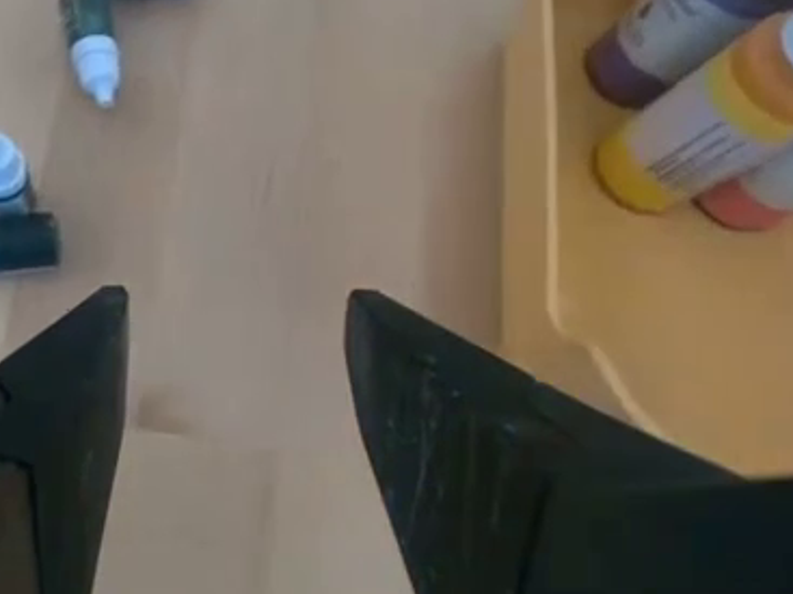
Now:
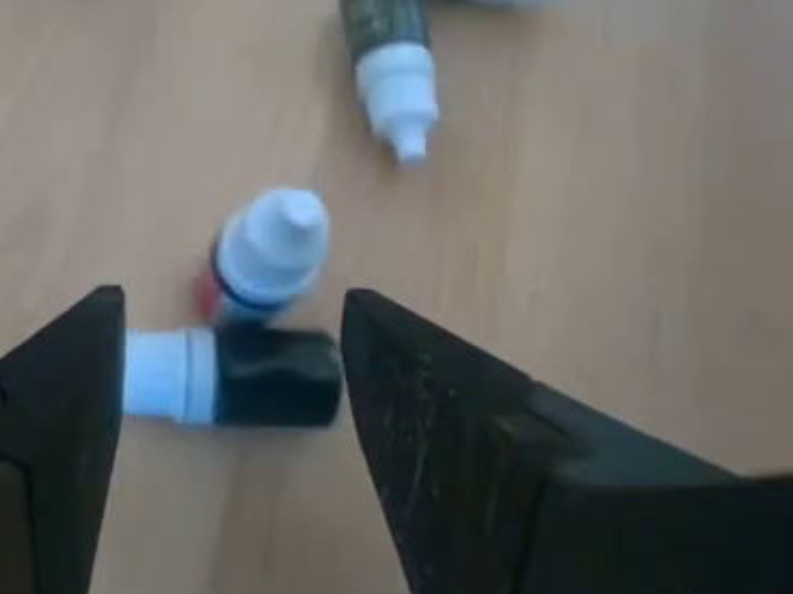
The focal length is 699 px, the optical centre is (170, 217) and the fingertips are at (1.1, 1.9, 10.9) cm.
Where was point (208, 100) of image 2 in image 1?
out of view
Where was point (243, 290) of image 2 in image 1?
out of view
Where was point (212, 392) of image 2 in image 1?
out of view
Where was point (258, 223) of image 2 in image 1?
out of view
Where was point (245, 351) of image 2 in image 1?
[0, 229]
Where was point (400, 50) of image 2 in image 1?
[91, 40]
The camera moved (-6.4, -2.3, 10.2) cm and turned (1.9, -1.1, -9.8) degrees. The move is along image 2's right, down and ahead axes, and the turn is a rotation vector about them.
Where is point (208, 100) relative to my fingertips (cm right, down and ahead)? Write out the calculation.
Match in image 1: out of view, so can't triangulate
Estimated depth ~ 16.2 cm
Right of the camera = (x - centre x) * depth / focal length = (208 - 170) * 16.2 / 699 = 0.9 cm
Down from the camera = (y - centre y) * depth / focal length = (100 - 217) * 16.2 / 699 = -2.7 cm
Offset = (right, down, depth) - fingertips = (0.9, -2.7, 16.2) - (1.1, 1.9, 10.9) = (-0.2, -4.6, 5.3) cm
Would the fingertips close on that exact spot? no
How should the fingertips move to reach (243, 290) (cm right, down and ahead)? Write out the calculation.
Match in image 1: out of view, so can't triangulate
Estimated depth ~ 11.9 cm
Right of the camera = (x - centre x) * depth / focal length = (243 - 170) * 11.9 / 699 = 1.2 cm
Down from the camera = (y - centre y) * depth / focal length = (290 - 217) * 11.9 / 699 = 1.2 cm
Offset = (right, down, depth) - fingertips = (1.2, 1.2, 11.9) - (1.1, 1.9, 10.9) = (0.1, -0.7, 1.0) cm
Would the fingertips close on that exact spot? maybe
